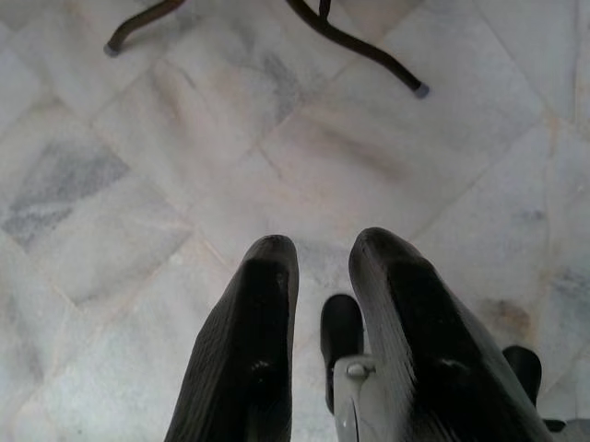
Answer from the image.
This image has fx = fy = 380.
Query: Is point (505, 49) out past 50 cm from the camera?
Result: yep
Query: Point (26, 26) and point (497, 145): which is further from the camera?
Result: point (26, 26)
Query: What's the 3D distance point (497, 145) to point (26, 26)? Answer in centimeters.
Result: 103.0 cm
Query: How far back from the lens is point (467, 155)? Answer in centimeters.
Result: 69.6 cm
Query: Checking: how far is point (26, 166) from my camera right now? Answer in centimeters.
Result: 74.4 cm
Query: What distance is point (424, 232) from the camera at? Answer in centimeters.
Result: 67.3 cm
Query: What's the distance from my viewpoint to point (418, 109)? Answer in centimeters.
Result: 72.0 cm
